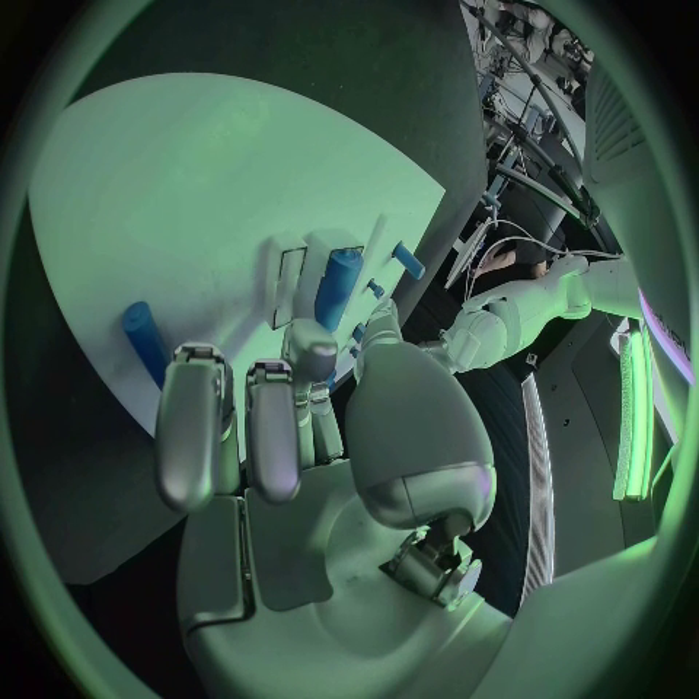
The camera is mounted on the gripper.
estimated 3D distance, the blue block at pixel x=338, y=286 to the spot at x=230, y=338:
85 mm.
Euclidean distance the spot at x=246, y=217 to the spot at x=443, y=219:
380 mm.
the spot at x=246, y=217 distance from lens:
86 mm.
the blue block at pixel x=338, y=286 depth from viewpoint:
142 mm.
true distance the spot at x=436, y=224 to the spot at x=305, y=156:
321 mm.
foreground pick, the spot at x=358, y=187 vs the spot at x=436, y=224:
The spot at x=358, y=187.
